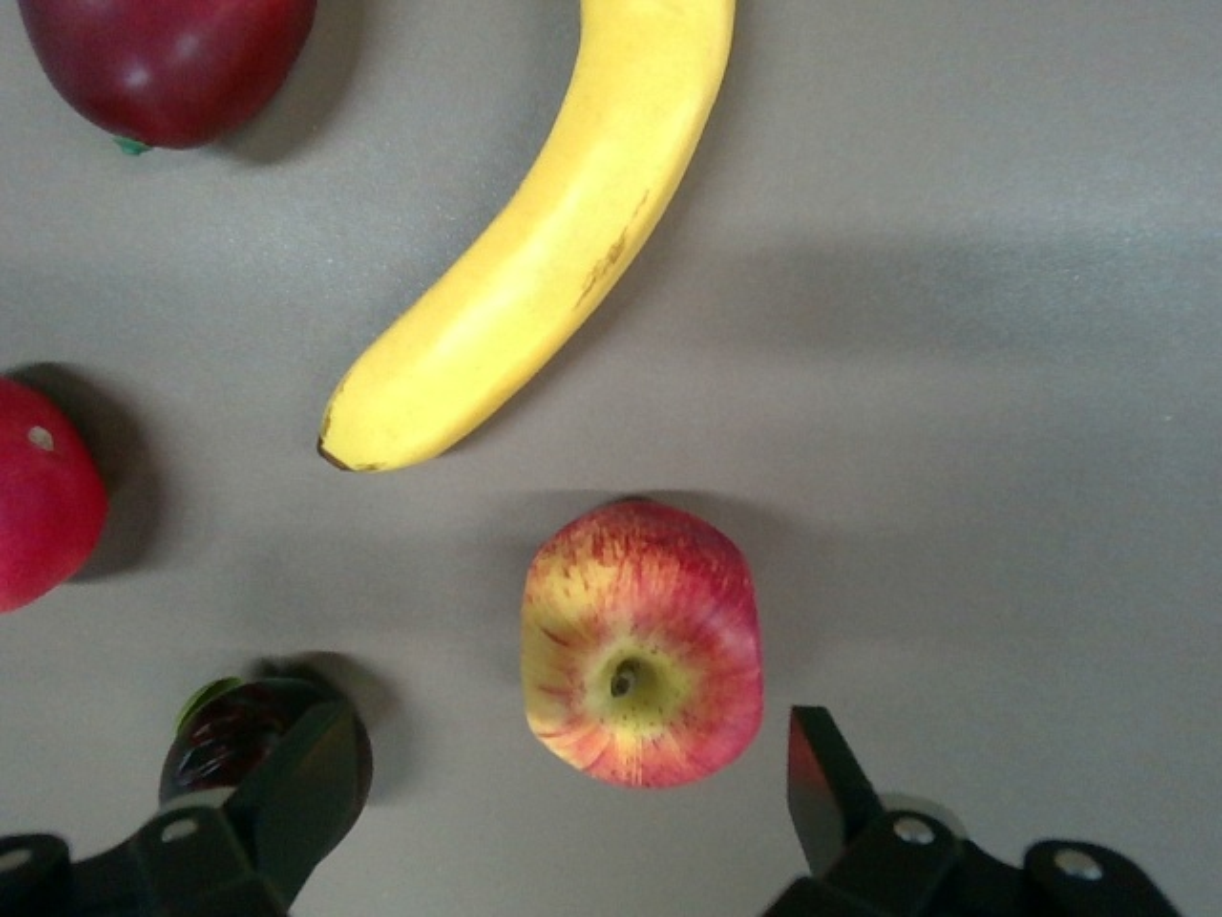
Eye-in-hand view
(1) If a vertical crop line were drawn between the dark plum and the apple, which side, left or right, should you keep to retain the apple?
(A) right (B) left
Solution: A
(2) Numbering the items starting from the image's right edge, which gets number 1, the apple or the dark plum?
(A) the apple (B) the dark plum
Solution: A
